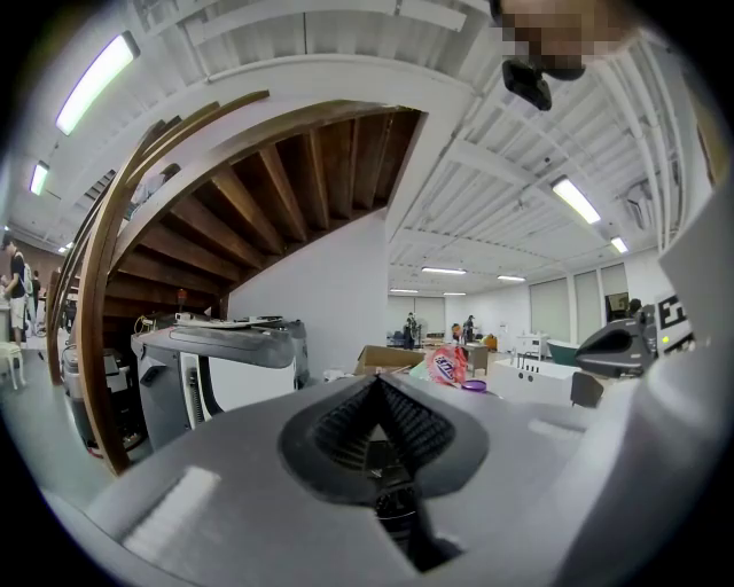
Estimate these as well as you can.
Between the surface at [216, 338] and the surface at [418, 346], what's the distance? (in metres) Tell me briefly. -> About 5.88 metres apart.
Depth estimate for the surface at [388, 225], please. (in metres) Tell me briefly. -> It's 2.15 metres away.
For the log: distance between the surface at [398, 359] and the surface at [329, 255]? (in metres) Tell me briefly. -> They're about 1.24 metres apart.
please estimate depth for the surface at [329, 255]
(in metres) Tell me briefly. -> The camera is 1.79 metres from the surface at [329, 255].
Distance of the surface at [418, 346] from camera < 3.5 metres? -> no
What's the depth to the surface at [216, 338]? (in metres) Tell me briefly. -> Estimated at 0.47 metres.
What's the distance to the surface at [398, 359] from the camera position? (in metres) Tell me briefly. -> Roughly 1.35 metres.
